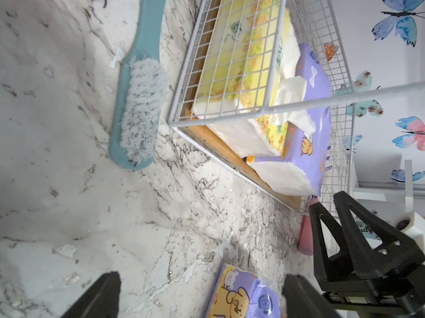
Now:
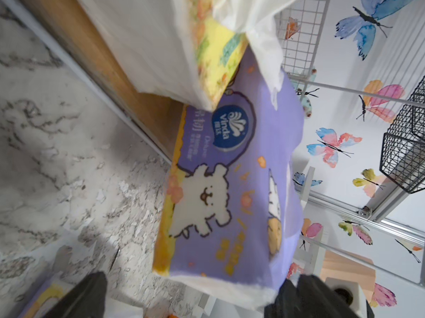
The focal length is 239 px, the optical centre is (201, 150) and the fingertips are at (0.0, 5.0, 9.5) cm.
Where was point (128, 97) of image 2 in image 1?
[238, 162]
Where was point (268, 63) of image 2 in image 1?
[300, 122]
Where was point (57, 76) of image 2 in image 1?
[209, 164]
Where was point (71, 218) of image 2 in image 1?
[225, 231]
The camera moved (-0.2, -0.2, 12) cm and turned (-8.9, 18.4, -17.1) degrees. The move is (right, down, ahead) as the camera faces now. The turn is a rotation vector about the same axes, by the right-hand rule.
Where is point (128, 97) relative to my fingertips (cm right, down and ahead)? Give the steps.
In image 1: (238, 162)
Lens distortion: small
Without the rotation = (238, 162) rotated by (8.9, -18.4, 17.1) degrees = (162, 124)
Shift in x = 162 - 128 = 34 px
Pixels from centre = 162 - 201 = -39 px
Depth = (focal length · move right - pixels from centre · move ahead) / shift = (239 · (-0.2) - (-39) · 12) / 34 = (-47.8 - (-468)) / 34 = 420.2 / 34 = 12.4 cm
Right of the camera ≈ -3.8 cm
Down from the camera ≈ -2.6 cm
Offset = (right, down, depth) - fingertips = (-3.8, -2.6, 12.4) - (0.0, 5.0, 9.5) = (-3.8, -7.6, 2.9) cm
Would the fingertips close on that exact spot? no
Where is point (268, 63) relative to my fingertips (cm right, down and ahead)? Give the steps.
In image 1: (300, 122)
Lens distortion: small
Without the rotation = (300, 122) rotated by (8.9, -18.4, 17.1) degrees = (229, 105)
Shift in y = 105 - 63 = 42 px
Pixels from centre = 105 - 150 = -45 px
Depth = (focal length · move down - pixels from centre · move ahead) / shift = (239 · (-0.2) - (-45) · 12) / 42 = (-47.8 - (-540)) / 42 = 492.2 / 42 = 11.7 cm
Right of the camera ≈ 3.3 cm
Down from the camera ≈ -4.0 cm
Offset = (right, down, depth) - fingertips = (3.3, -4.0, 11.7) - (0.0, 5.0, 9.5) = (3.3, -9.0, 2.2) cm
Would the fingertips close on that exact spot? no
